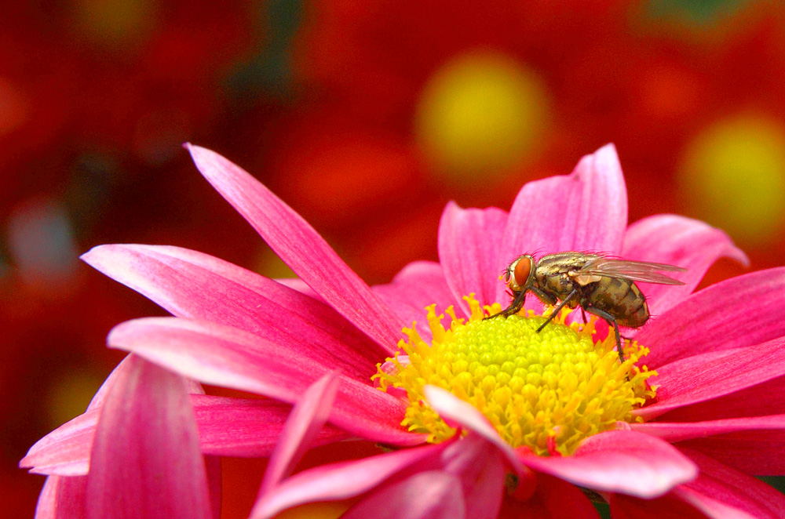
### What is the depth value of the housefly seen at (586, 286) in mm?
61

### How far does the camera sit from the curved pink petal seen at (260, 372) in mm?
46

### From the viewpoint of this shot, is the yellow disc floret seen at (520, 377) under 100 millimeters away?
Yep

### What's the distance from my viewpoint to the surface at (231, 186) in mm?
57

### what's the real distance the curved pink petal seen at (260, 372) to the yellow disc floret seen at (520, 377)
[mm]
14

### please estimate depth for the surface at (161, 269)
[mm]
54

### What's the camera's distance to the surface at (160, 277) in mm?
54

